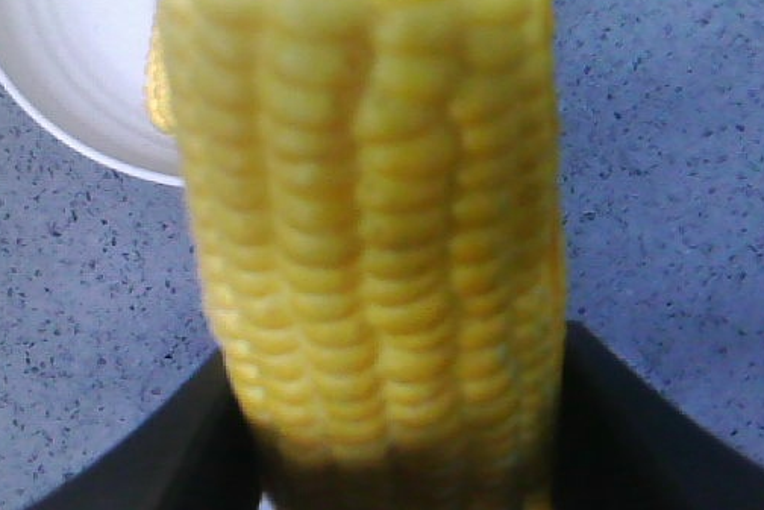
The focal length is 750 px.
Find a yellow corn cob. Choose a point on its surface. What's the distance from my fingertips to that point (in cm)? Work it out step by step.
Where the fingertips would meet: pixel (403, 374), depth ~ 12.0 cm
Yellow corn cob: pixel (353, 15), depth ~ 6.7 cm
Ahead = object depth - fingertip depth = 6.7 - 12.0 = -5.3 cm
Right of the fingertips ~ -0.5 cm
Down from the fingertips ~ -4.5 cm
Distance = sqrt(ahead**2 + right**2 + down**2) = sqrt((-5.3)**2 + (-0.5)**2 + (-4.5)**2) = 7.0 cm
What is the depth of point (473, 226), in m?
0.079
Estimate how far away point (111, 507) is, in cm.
6.9
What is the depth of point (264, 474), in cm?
10.0
